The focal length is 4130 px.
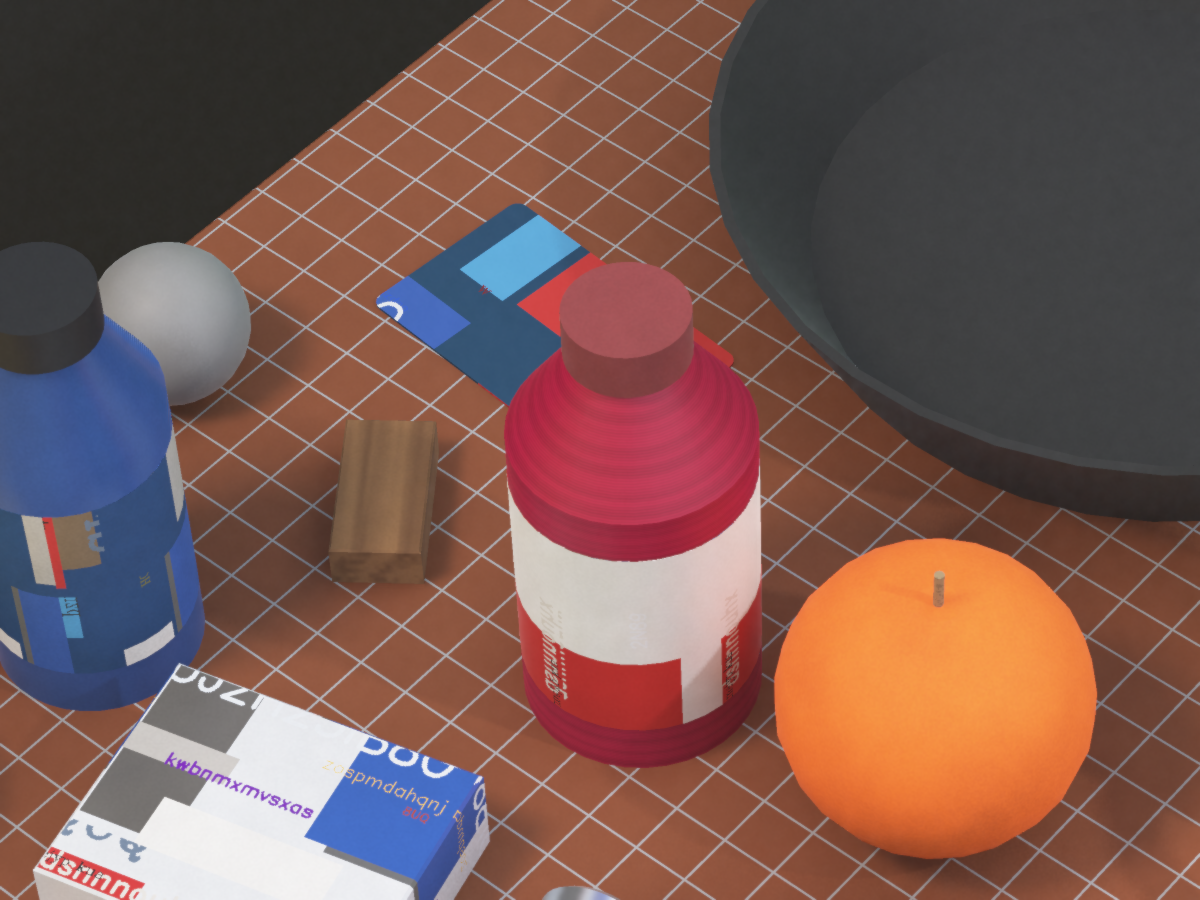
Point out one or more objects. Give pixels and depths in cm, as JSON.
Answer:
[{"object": "block", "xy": [384, 502], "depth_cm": 104.8}, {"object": "bottle", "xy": [87, 496], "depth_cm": 96.5}]

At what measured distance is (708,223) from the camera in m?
1.128

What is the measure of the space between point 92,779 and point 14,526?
0.073 metres

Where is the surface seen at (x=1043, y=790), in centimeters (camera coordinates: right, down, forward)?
(10.2, 7.8, 95.0)

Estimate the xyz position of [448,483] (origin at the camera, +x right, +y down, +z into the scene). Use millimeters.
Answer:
(-39, 9, 1069)

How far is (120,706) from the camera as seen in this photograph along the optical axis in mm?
1023

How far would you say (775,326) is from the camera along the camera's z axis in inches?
43.37

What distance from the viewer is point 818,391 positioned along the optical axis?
1.085 metres

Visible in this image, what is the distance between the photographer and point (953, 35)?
3.819 feet

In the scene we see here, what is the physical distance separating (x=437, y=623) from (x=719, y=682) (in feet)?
0.278

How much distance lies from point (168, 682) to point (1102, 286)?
0.280 meters

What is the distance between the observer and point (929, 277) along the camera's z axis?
1106mm

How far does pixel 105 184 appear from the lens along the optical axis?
1.457 metres

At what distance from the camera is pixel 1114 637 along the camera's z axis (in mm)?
1026

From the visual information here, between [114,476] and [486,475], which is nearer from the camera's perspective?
[114,476]

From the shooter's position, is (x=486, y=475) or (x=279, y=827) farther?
(x=486, y=475)

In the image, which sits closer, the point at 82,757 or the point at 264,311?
the point at 82,757
